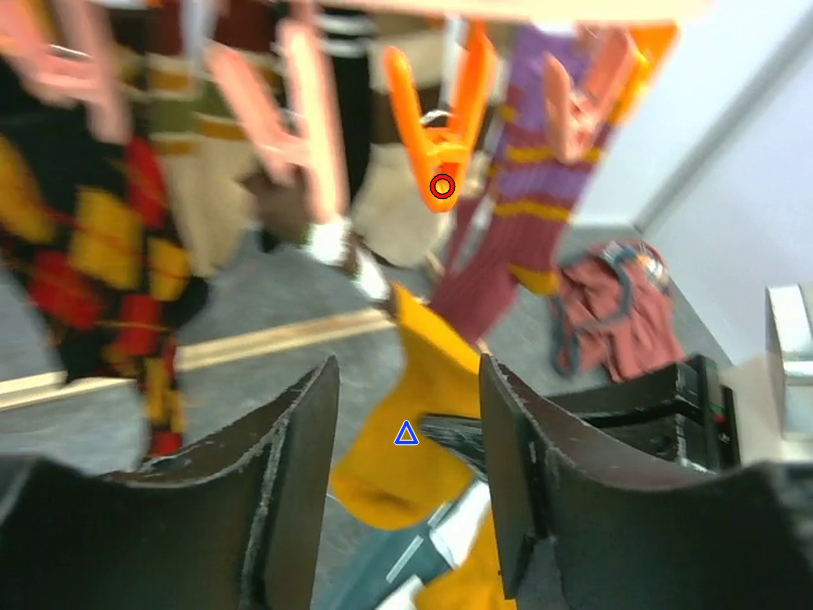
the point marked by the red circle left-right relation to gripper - right
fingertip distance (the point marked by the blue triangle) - 125 millimeters
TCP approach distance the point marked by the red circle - 66 millimeters
